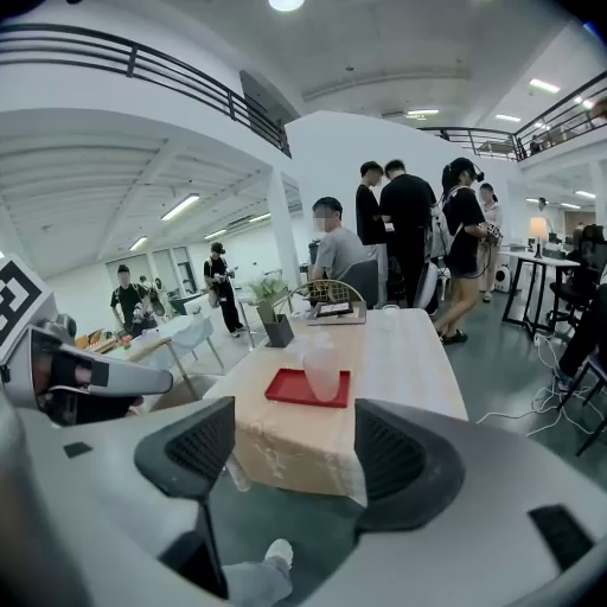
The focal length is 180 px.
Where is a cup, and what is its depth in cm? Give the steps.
Position in the image: (323, 374)
Edge pixels: (307, 379), (338, 370)
Span in the image = √((338 - 307)² + (379 - 370)²) = 32 px
Physical span ≈ 6.7 cm
Distance from the camera = focal length · physical span / span in the image = 180 · 6.7 / 32 = 37.7 cm
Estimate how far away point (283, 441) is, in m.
0.294
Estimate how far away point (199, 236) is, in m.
5.065
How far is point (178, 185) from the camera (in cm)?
229.3
